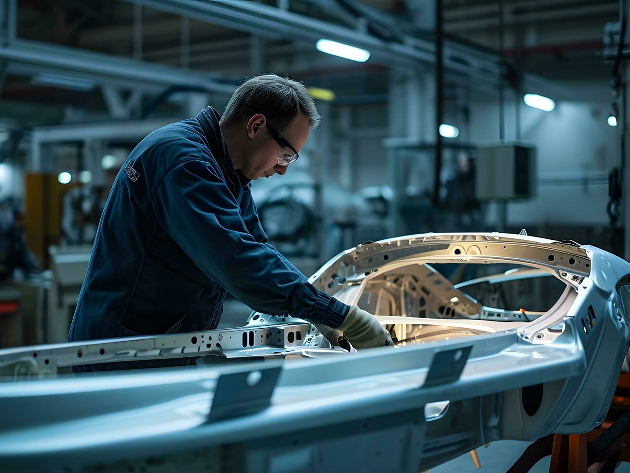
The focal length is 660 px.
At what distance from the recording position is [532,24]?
35.3 feet

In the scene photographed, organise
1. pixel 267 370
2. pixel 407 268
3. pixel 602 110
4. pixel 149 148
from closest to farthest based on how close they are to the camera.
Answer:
pixel 267 370 → pixel 149 148 → pixel 407 268 → pixel 602 110

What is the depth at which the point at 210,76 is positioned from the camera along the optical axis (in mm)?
8159

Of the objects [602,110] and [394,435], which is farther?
[602,110]

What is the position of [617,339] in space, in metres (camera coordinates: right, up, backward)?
(0.95, -0.32, -2.08)

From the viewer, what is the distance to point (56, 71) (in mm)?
6065

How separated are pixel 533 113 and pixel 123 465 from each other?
38.2 ft

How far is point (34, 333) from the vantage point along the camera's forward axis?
20.4ft

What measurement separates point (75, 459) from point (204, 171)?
2.74 feet

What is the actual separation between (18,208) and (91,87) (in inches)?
85.7

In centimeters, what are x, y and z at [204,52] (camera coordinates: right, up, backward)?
(-227, 378, -1343)

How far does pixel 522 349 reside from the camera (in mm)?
1929

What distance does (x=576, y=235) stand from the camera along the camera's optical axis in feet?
26.6

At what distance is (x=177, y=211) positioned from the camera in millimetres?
1661

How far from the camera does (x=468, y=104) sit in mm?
11709

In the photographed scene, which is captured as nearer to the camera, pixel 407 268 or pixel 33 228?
pixel 407 268

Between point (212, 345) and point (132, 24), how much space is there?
11137 mm

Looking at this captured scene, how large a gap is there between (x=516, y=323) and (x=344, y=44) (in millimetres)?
4543

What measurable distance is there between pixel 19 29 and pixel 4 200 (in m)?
4.45

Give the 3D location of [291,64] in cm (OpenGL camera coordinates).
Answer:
(-49, 357, -1366)

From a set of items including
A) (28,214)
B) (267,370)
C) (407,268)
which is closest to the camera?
(267,370)

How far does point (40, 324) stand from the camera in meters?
6.21

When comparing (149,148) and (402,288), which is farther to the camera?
(402,288)
